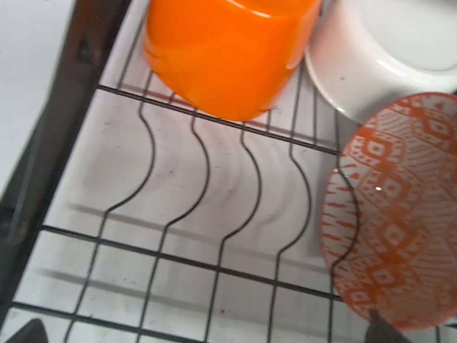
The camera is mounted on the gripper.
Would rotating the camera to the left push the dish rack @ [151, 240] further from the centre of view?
no
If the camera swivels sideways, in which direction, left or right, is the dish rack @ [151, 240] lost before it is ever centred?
right
